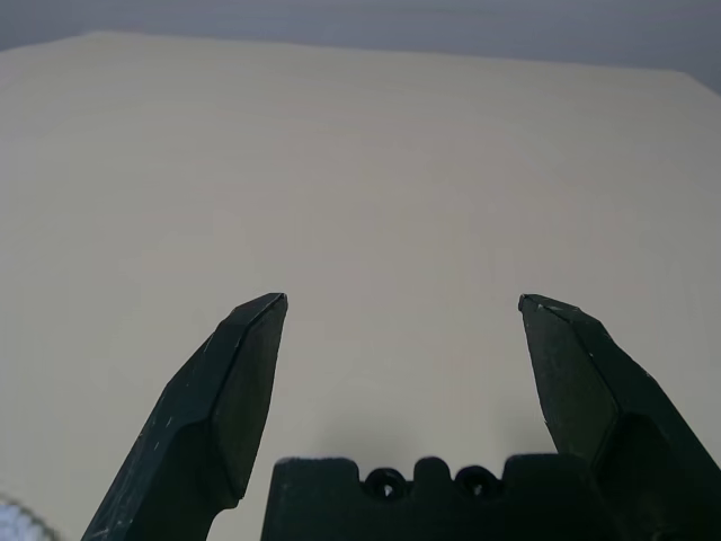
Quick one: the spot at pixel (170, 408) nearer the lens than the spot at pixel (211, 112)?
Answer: yes
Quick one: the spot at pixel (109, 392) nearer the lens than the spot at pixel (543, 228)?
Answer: yes
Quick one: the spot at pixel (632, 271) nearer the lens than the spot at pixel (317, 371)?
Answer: no
